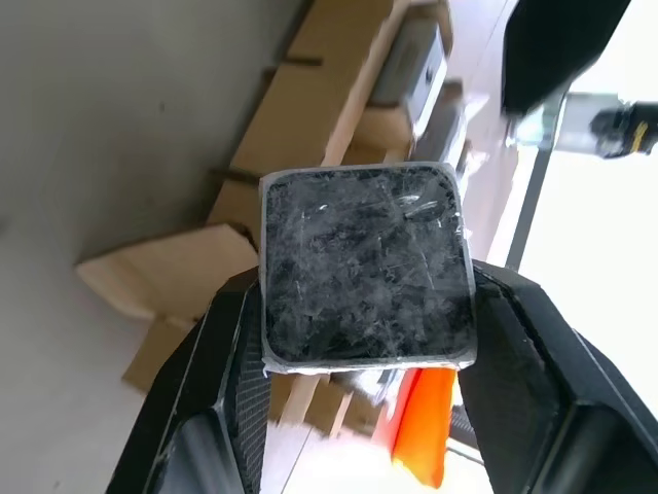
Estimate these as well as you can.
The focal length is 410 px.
Question: What distance is pixel (250, 382) from the camera at?
Answer: Roughly 7.2 centimeters from the viewpoint.

Question: What depth would a depth sensor at the camera report for pixel (62, 203)?
Answer: Its depth is about 10.0 centimeters.

Question: Give me the range from the camera to pixel (374, 134).
Answer: Maybe 15.1 centimeters.

Question: Give me the depth of pixel (301, 316).
Answer: Pixel (301, 316) sits about 7.9 centimeters away.

Question: How much extra distance from the camera does pixel (279, 152) have compared with pixel (289, 201)?
Answer: I'd say 4.4 centimeters.

